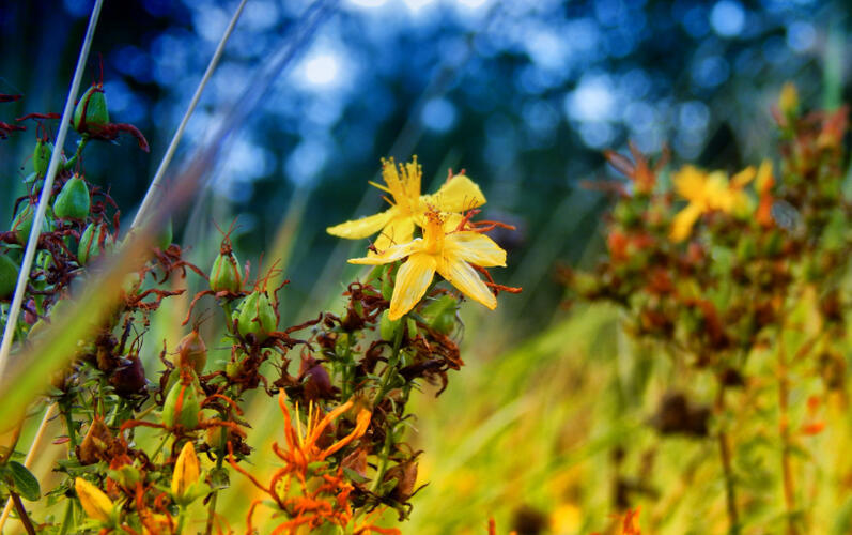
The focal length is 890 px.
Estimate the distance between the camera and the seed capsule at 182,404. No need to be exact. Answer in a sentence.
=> The estimated depth of the seed capsule at 182,404 from the camera is 11 cm.
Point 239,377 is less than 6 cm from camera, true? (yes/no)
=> No.
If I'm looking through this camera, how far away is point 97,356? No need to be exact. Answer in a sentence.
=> In this image, the depth of point 97,356 is roughly 12 cm.
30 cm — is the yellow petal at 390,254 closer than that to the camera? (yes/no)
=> Yes.
